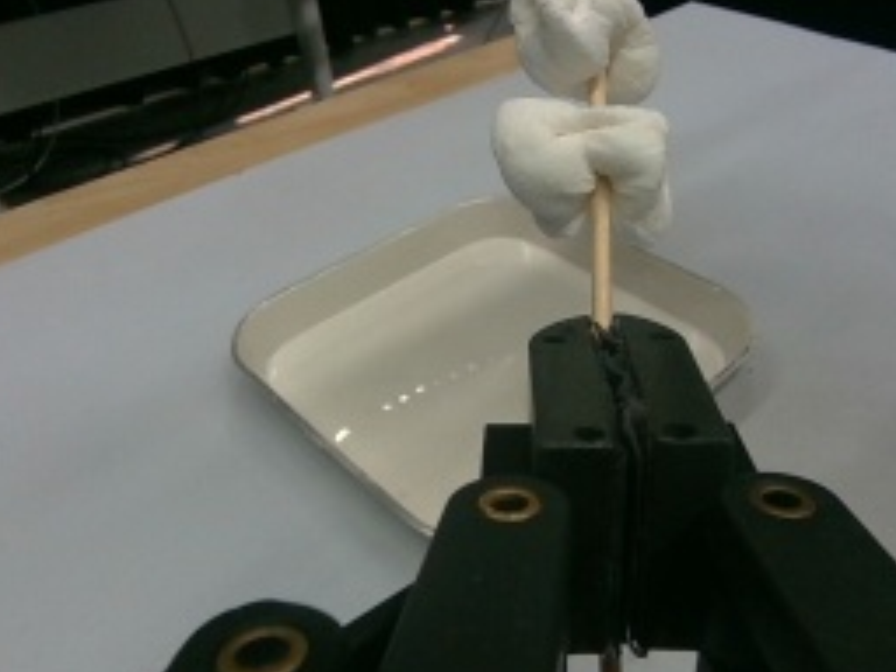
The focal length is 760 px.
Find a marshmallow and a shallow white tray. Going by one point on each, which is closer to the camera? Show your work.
Marshmallow: pixel (582, 29), depth: about 9.6 cm
Shallow white tray: pixel (386, 344), depth: about 29.7 cm
Compare the depths: 9.6 < 29.7
Answer: marshmallow
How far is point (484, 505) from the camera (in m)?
0.072
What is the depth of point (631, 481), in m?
0.080
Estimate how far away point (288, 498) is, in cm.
24.3
